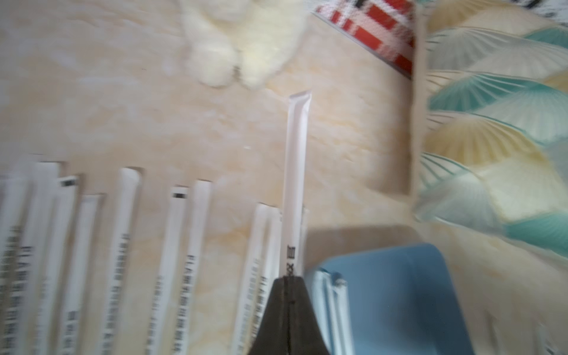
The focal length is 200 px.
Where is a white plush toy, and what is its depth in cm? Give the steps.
Position in the image: (243, 35)
Opposite edges: (189, 44), (298, 44)
Size in the image = 298 - 189 = 109 px
True size ≈ 12.8 cm
Depth = focal length * true size / size in the image = 200 * 12.8 / 109 = 23.5 cm
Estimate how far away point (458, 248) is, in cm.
32.0
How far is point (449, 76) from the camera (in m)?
0.283
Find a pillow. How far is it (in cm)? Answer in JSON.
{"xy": [490, 111], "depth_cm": 22.7}
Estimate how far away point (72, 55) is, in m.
0.199
